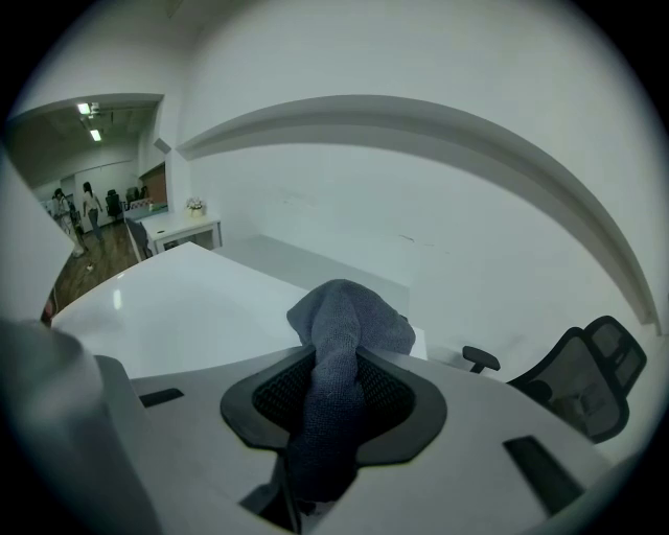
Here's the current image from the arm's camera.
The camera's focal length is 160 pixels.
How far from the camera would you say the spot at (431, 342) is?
I'd estimate 29.6 inches.
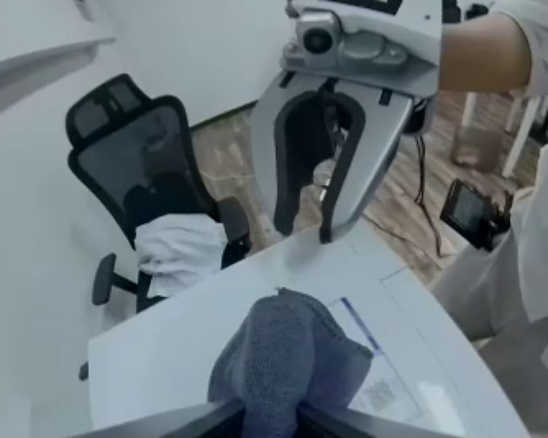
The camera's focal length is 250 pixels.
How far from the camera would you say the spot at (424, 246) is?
I'd estimate 54.4 inches.
